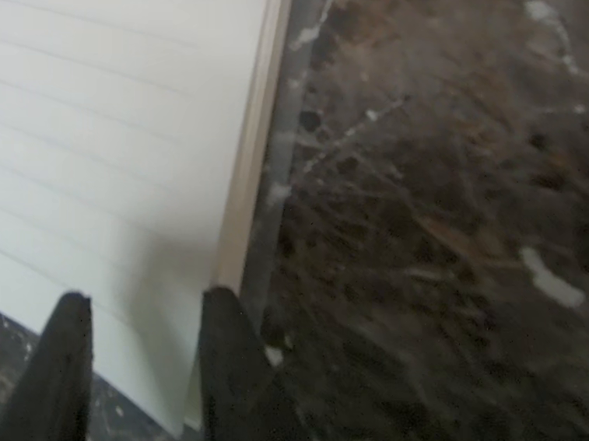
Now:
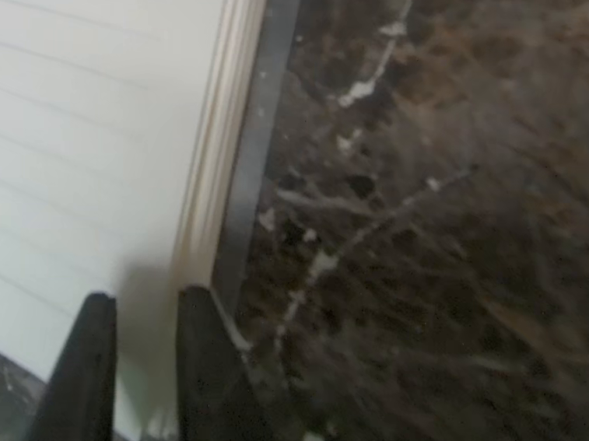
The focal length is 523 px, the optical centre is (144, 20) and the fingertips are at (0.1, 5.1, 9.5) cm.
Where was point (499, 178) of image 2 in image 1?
[429, 106]
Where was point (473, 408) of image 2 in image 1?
[410, 314]
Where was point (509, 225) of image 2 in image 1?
[438, 147]
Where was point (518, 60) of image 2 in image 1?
out of view
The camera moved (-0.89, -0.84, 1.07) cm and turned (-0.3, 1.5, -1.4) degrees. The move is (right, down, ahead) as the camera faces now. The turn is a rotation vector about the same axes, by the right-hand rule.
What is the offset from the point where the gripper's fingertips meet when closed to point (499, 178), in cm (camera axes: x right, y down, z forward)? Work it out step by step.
Match in image 1: (429, 106)
Lens distortion: small
Corrected for the turn = (429, 106) rotated by (0.3, -1.5, 1.4) degrees = (409, 109)
Disparity in x = 409 - 499 = -90 px
Pixels from centre = 409 - 144 = 265 px
Depth = (focal length * move right - pixels from centre * move ahead) / disparity = (523 * (-0.89) - 265 * 1.07) / (-90) = (-465.47 - 283.55) / (-90) = -749.02 / (-90) = 8.3 cm
Right of the camera = (x - centre x) * depth / focal length = (499 - 144) * 8.3 / 523 = 5.6 cm
Down from the camera = (y - centre y) * depth / focal length = (178 - 20) * 8.3 / 523 = 2.5 cm
From the fingertips = (right, down, depth) - fingertips = (5.6, 2.5, 8.3) - (0.1, 5.1, 9.5) = (5.5, -2.6, -1.2) cm
Would the fingertips close on that exact spot? no
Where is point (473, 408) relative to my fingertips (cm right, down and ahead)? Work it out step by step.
Match in image 1: (410, 314)
Lens distortion: small
Corrected for the turn = (410, 314) rotated by (0.3, -1.5, 1.4) degrees = (385, 313)
Disparity in y = 313 - 408 = -95 px
Pixels from centre = 313 - 20 = 293 px
Depth = (focal length * move down - pixels from centre * move ahead) / disparity = (523 * (-0.84) - 293 * 1.07) / (-95) = (-439.32 - 313.51) / (-95) = -752.83 / (-95) = 7.9 cm
Right of the camera ≈ 5.0 cm
Down from the camera ≈ 5.5 cm
From the fingertips = (right, down, depth) - fingertips = (5.0, 5.5, 7.9) - (0.1, 5.1, 9.5) = (4.9, 0.4, -1.6) cm
Would the fingertips close on that exact spot? maybe
